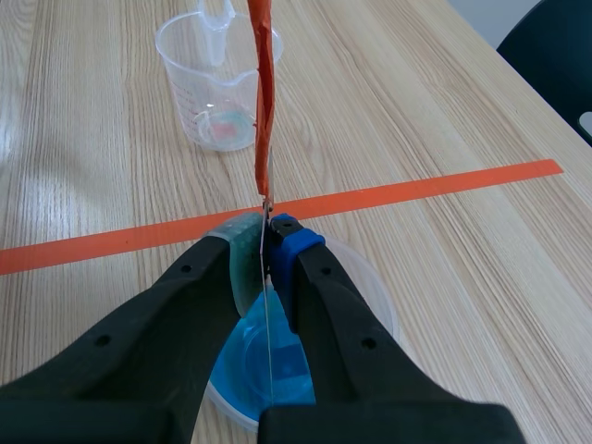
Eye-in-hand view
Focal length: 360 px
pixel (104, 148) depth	309 mm
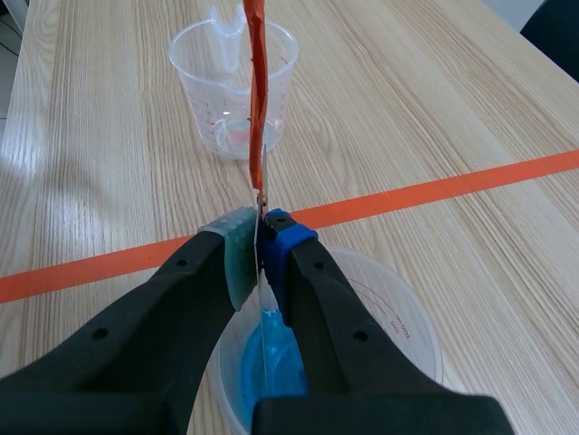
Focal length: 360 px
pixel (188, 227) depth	272 mm
